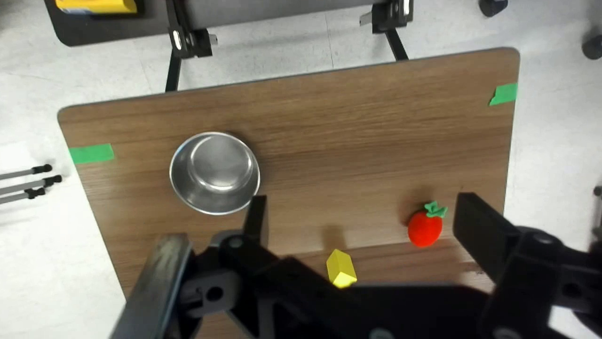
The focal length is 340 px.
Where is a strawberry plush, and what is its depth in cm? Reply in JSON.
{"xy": [425, 230], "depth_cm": 52.3}
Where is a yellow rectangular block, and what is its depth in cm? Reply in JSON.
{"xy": [341, 268], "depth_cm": 52.0}
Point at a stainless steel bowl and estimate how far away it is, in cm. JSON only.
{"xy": [215, 173], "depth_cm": 51.1}
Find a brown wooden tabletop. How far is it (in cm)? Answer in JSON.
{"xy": [329, 179], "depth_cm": 52.5}
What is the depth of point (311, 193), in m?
0.532
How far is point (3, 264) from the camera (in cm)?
138.5
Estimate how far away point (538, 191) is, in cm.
136.6
